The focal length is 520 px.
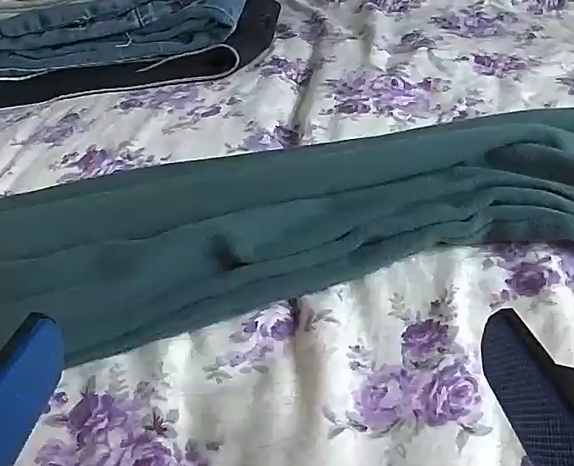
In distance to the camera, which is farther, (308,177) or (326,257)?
(308,177)

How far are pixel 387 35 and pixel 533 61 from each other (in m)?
0.119

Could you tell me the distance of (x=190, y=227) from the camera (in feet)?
0.652

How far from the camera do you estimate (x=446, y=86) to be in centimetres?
31.5

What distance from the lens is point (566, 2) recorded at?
42.7 cm

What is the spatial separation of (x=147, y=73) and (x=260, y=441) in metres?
0.303

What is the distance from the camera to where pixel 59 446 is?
0.145 meters

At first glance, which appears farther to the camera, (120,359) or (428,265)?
(428,265)

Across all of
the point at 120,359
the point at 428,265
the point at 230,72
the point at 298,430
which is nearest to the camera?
the point at 298,430

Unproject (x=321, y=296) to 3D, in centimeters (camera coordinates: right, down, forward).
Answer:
(1.3, 2.4, 19.4)

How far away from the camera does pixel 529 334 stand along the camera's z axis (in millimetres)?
94

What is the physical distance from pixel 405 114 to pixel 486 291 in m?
0.143

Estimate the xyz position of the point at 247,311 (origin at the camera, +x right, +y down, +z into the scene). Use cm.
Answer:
(-1.5, 2.9, 19.1)

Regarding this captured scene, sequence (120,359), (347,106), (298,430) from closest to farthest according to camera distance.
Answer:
(298,430), (120,359), (347,106)

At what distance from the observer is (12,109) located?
0.374 m

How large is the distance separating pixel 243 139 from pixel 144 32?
0.152 meters

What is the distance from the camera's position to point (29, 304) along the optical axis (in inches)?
6.83

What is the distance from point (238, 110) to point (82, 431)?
22.0 centimetres

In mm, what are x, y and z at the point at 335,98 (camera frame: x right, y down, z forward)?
(30, -83, 312)

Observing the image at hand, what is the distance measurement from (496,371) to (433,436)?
0.054 m

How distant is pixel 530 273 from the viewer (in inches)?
7.35

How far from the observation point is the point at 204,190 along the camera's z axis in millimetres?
221

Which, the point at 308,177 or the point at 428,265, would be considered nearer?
the point at 428,265
